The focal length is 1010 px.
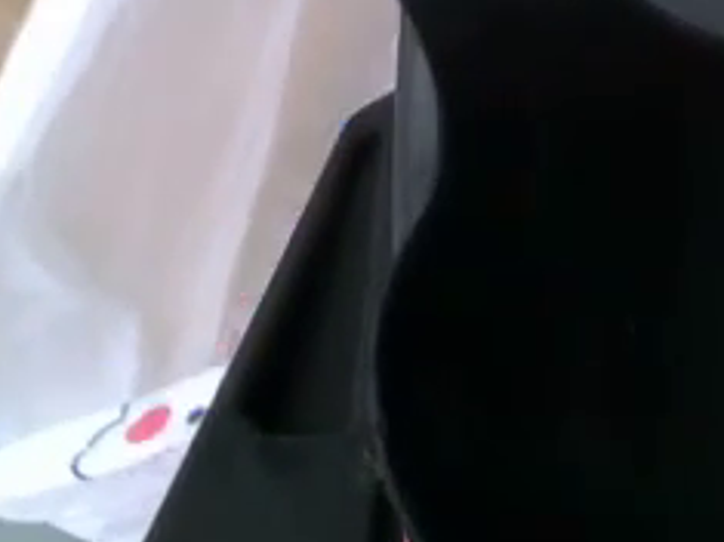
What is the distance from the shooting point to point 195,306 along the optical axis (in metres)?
0.389

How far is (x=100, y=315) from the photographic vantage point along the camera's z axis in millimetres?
371

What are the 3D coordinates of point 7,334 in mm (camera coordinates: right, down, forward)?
(-116, 20, 352)

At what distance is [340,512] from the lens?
0.263ft

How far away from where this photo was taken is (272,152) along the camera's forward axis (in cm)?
36.8

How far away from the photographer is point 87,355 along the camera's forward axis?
377 mm

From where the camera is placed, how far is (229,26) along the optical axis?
34.1 cm

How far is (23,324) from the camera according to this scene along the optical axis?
13.93 inches

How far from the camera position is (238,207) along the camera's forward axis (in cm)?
37.5

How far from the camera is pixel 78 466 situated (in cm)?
28.2

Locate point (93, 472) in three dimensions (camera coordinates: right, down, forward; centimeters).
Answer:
(-7.0, 5.3, 28.5)

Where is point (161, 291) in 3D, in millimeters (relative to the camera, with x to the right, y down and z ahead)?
(-72, 6, 382)
